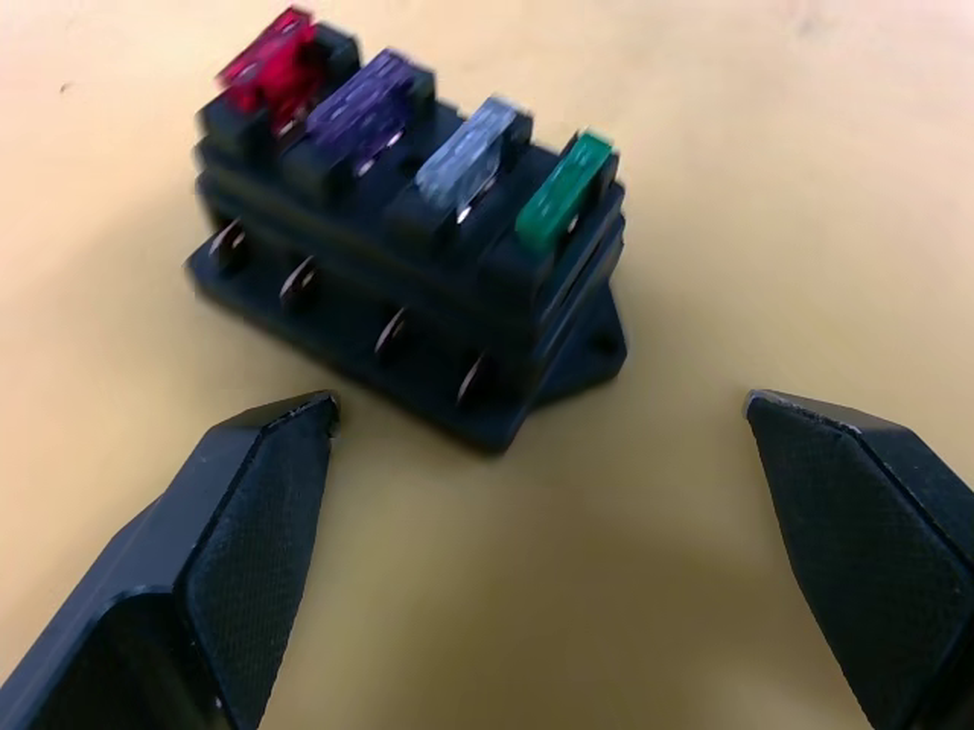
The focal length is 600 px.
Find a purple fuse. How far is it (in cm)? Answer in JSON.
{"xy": [362, 117], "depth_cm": 9.1}
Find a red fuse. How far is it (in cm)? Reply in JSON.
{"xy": [271, 75], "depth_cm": 9.4}
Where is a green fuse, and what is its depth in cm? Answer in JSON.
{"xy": [553, 206], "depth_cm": 8.4}
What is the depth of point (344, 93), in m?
0.092
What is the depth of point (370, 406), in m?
0.105
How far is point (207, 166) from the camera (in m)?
0.096
